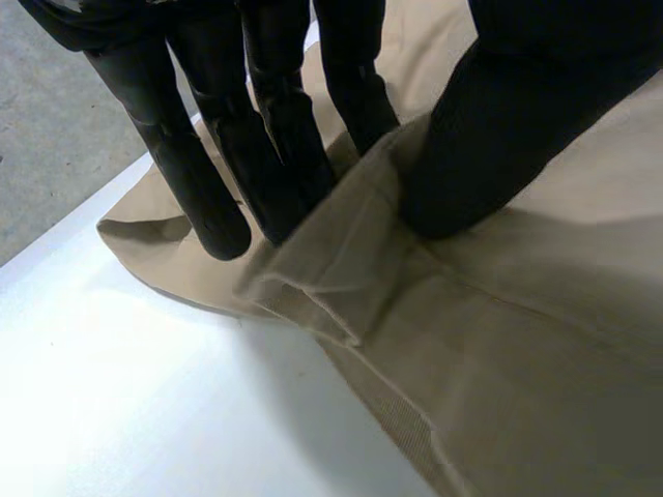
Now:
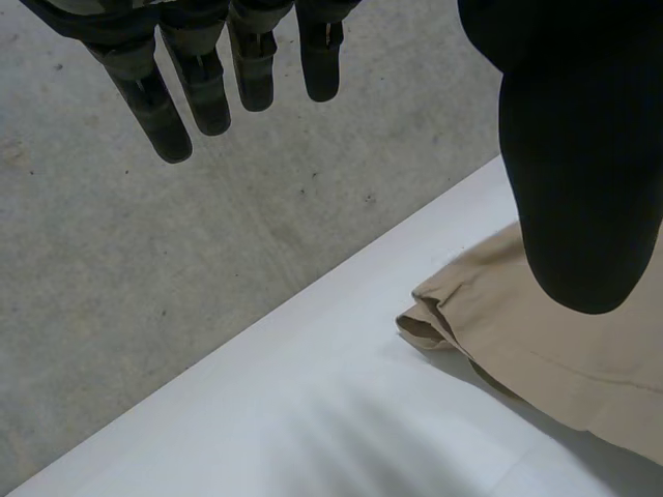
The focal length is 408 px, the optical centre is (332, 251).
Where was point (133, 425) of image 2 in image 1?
out of view
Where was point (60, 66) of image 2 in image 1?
out of view
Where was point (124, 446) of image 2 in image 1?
out of view
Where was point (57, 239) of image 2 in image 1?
out of view
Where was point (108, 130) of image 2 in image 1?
out of view
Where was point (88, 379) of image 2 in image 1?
out of view
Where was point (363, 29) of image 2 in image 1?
out of view
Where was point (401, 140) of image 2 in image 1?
out of view
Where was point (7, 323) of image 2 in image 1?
out of view
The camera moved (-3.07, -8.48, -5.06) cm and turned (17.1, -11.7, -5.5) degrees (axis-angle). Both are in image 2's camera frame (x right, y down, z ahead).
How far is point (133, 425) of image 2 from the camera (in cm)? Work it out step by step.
In image 1: out of view, so can't triangulate
Depth by eye ≈ 56.6 cm
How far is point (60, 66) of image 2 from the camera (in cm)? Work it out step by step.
In image 1: out of view, so can't triangulate
Depth by eye ≈ 58.9 cm
